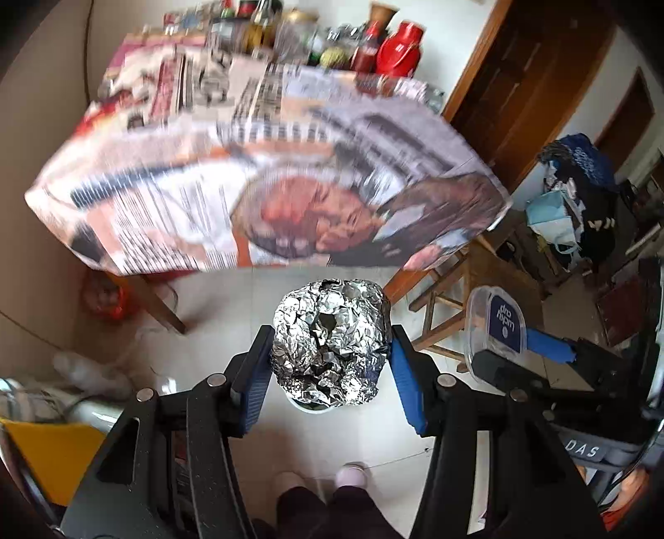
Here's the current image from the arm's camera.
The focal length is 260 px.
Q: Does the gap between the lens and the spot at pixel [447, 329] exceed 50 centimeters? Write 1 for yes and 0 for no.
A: 1
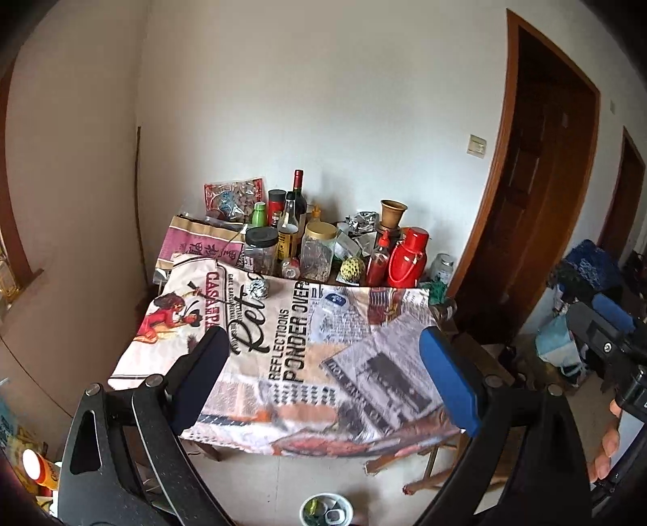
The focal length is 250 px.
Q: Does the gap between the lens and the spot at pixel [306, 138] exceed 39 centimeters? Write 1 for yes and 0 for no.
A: 1
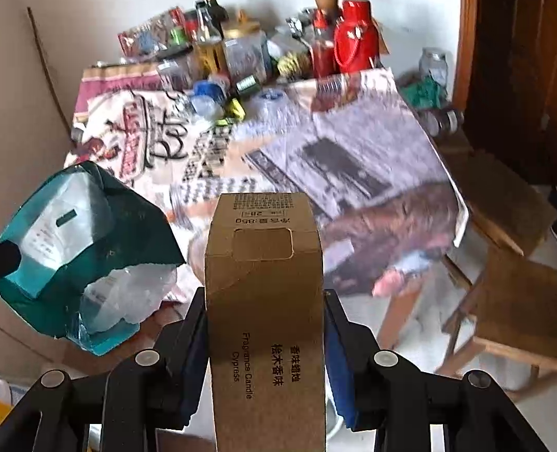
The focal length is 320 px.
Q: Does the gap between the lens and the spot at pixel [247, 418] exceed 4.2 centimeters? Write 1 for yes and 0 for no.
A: 1
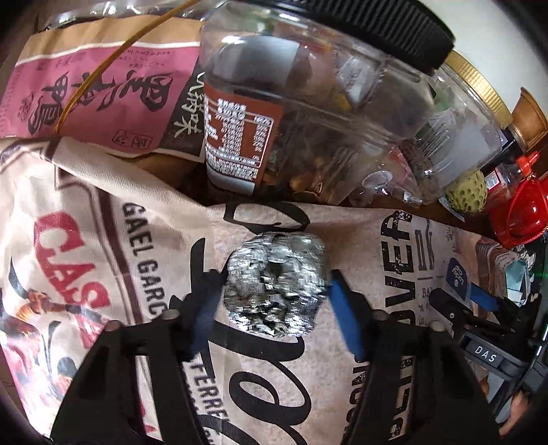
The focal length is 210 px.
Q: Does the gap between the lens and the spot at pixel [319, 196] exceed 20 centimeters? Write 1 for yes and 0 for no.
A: 0
